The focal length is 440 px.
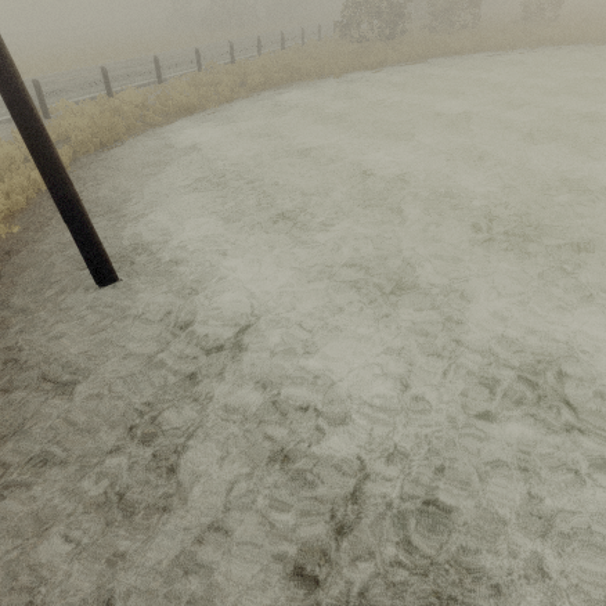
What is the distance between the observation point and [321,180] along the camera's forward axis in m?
8.32

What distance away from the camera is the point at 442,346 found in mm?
4560

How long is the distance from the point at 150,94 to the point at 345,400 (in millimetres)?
14713

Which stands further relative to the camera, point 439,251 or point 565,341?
point 439,251

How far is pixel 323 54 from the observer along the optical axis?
20122 millimetres

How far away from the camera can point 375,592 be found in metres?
2.77

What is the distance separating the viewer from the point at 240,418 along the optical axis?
3.79m

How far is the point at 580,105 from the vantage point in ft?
41.4

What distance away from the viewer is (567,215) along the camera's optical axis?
7.00m

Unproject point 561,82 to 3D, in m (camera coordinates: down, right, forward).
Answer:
(-7.66, 8.85, 15.44)

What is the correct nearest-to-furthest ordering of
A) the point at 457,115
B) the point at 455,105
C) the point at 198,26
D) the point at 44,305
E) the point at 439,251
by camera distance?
the point at 44,305 → the point at 439,251 → the point at 457,115 → the point at 455,105 → the point at 198,26

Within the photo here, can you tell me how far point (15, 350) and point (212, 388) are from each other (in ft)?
7.09

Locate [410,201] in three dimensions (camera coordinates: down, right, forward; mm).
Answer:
(-1735, 1785, 7500)

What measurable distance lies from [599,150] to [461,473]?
9023 mm

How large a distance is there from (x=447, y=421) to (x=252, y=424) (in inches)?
63.6

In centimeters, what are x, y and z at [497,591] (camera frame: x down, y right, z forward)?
(169, 114, 281)

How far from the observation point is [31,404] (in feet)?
12.6

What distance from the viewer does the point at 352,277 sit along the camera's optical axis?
5.59 meters

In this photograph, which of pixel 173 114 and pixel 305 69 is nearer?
pixel 173 114

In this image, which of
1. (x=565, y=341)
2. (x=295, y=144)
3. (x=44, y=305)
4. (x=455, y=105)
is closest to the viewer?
(x=565, y=341)

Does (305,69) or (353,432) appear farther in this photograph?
(305,69)
